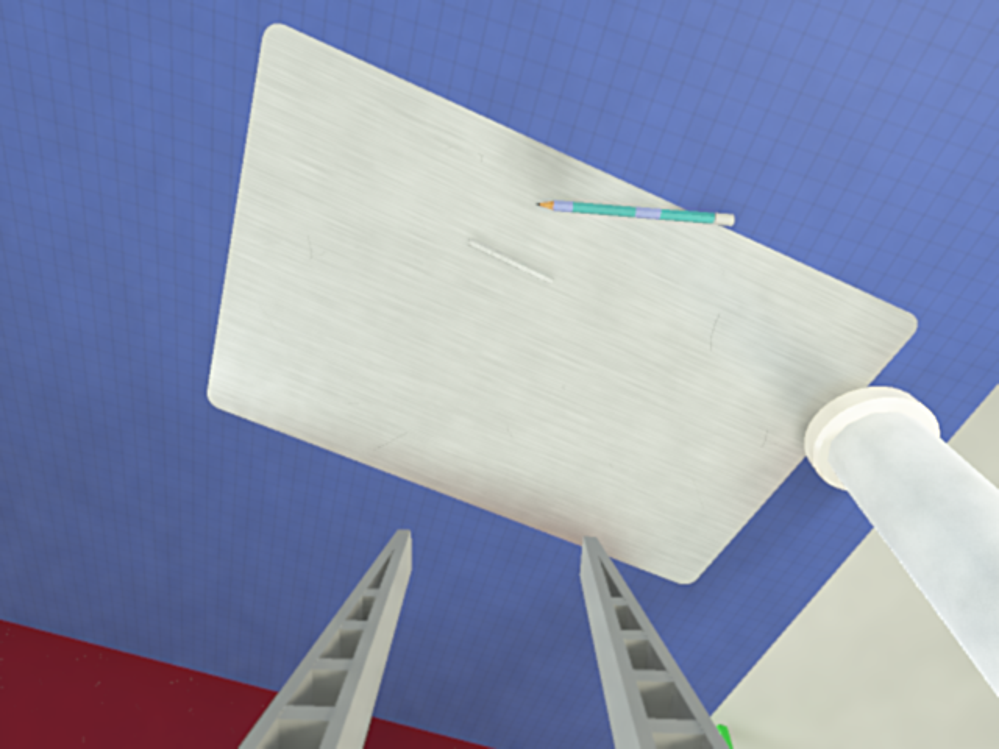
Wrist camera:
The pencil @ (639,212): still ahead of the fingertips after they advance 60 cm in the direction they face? no
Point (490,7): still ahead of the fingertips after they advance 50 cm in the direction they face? no
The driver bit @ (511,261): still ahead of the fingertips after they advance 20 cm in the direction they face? yes
